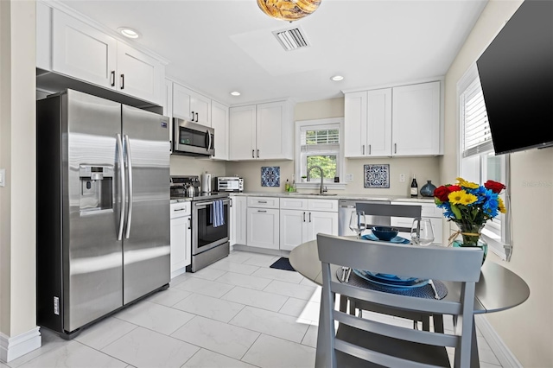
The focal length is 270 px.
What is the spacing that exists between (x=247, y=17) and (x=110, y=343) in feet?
8.69

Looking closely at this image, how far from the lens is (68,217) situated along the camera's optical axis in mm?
1922

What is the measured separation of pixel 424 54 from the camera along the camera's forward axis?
2822 millimetres

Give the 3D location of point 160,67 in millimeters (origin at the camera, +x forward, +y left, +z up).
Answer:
(2934, 1253, 1253)

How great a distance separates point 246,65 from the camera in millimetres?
3082

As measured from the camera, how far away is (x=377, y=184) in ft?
13.4

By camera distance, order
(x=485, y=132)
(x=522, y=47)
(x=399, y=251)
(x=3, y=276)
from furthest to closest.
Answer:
(x=485, y=132), (x=3, y=276), (x=522, y=47), (x=399, y=251)

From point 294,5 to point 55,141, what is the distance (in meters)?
1.87

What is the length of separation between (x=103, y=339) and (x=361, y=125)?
3651mm

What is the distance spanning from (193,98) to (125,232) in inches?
87.7

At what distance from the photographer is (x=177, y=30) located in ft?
7.80

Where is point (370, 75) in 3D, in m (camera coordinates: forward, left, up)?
(3.38, -1.16, 1.35)

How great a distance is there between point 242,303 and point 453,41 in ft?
10.3

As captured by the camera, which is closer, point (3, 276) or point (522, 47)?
point (522, 47)

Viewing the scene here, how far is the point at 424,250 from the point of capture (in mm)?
725

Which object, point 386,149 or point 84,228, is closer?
point 84,228

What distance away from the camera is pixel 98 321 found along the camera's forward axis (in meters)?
2.20

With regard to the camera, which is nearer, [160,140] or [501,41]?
[501,41]

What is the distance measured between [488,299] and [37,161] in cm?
282

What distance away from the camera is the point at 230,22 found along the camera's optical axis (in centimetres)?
225

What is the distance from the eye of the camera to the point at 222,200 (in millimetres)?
3846

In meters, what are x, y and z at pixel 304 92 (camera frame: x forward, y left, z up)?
(4.11, -0.42, 1.38)

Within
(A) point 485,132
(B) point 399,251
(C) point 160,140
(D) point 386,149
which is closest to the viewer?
(B) point 399,251
